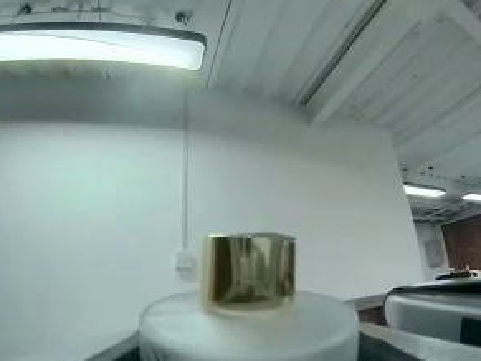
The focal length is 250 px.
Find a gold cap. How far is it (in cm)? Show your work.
Pixel: (250, 270)
Edge pixels: (248, 234), (248, 307)
Apparent size = 307 - 234 = 73 px
Physical size ≈ 2.6 cm
Distance = focal length * physical size / apparent size = 250 * 2.6 / 73 = 8.9 cm
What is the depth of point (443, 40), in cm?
123.0
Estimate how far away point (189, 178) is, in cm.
144.2
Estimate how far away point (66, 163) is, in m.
1.214
